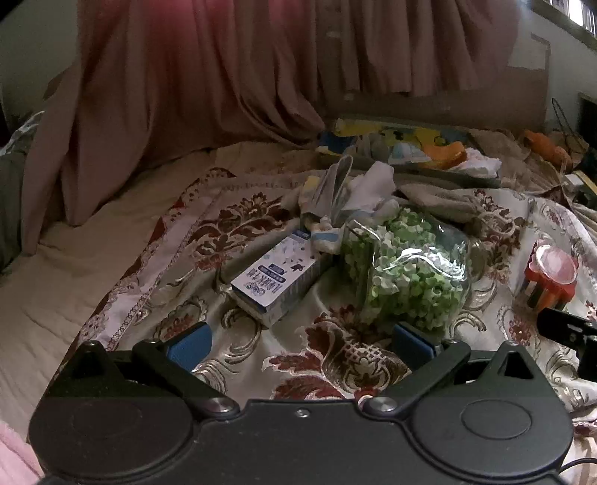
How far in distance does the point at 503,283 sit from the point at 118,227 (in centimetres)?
59.9

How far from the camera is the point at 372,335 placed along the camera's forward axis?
0.832ft

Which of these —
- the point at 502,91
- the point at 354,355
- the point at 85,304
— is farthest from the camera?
the point at 502,91

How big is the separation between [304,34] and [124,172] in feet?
1.769

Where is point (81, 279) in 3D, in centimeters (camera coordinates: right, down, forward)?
(-32.6, 3.6, 32.0)

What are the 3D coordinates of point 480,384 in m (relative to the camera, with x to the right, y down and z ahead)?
(0.051, 0.037, 0.061)

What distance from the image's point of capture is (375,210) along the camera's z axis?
30.1cm

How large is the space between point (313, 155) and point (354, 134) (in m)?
0.150

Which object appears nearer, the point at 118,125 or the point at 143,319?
the point at 143,319

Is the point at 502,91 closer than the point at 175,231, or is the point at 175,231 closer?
the point at 175,231

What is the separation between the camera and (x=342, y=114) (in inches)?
26.86

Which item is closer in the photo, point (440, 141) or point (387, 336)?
point (387, 336)

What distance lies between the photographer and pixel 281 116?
552mm

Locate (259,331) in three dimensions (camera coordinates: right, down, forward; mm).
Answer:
(-41, 75, 265)

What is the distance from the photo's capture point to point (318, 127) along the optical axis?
0.562m

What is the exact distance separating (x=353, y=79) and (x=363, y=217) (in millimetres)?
526

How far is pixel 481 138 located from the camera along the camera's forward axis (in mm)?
570

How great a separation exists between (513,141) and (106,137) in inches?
39.50

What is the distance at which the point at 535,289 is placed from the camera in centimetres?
25.2

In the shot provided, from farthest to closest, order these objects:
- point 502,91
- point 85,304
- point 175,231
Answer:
point 502,91 → point 175,231 → point 85,304

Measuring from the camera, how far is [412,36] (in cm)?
47.8

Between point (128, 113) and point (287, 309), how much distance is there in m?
0.541

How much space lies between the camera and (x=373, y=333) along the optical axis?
0.839 ft
